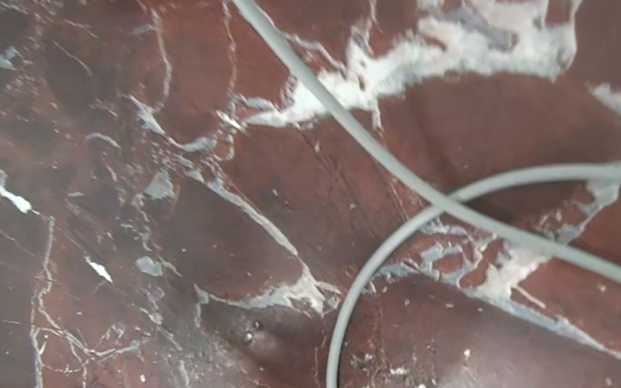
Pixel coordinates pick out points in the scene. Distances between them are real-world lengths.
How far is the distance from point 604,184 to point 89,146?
0.199 meters

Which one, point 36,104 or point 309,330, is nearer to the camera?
point 309,330

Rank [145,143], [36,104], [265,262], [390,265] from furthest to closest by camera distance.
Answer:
[36,104]
[145,143]
[265,262]
[390,265]

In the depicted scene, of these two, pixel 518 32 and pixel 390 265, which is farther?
pixel 390 265

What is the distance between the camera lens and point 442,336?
14.9cm

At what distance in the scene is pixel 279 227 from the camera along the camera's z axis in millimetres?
177

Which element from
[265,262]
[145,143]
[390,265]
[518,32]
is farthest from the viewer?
[145,143]

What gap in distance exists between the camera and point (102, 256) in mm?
222

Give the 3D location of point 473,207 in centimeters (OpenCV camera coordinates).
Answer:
(5.2, 0.4, 14.2)

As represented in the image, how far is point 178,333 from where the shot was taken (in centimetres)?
20.5

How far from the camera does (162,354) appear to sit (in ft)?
0.691

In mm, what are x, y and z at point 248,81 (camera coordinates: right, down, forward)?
(-20, -37, 180)

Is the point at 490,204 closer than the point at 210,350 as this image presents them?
Yes

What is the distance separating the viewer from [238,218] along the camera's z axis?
18.6 centimetres

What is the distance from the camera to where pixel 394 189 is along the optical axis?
15.4 cm

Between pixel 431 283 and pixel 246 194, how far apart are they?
76 millimetres

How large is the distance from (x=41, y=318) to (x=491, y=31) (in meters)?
0.229

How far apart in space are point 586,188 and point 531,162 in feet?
0.058

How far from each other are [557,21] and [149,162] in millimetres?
157

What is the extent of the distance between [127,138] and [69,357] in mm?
102

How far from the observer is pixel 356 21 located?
157 mm

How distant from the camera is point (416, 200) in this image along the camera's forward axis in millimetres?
151

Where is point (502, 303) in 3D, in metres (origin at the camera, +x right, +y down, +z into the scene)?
(0.061, 0.033, 0.138)
